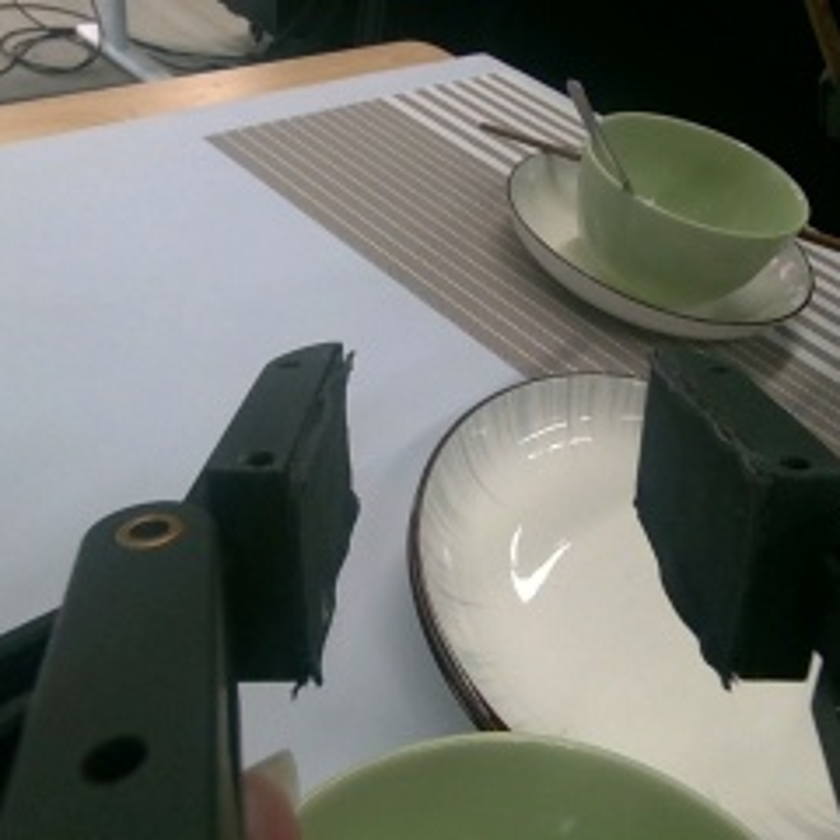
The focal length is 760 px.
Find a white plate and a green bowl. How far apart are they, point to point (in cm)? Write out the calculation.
White plate: at (771, 299), depth ≈ 41.1 cm
Green bowl: at (488, 785), depth ≈ 14.2 cm
Difference across the image ≈ 21.5 cm
Depth difference = 41.1 - 14.2 = 26.9 cm
Straight-line distance = sqrt(difference across the image^2 + depth difference^2) = sqrt(21.5^2 + 26.9^2) = 34.4 cm
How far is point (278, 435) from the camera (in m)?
0.08
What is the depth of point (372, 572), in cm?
26.6
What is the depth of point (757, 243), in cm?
35.8
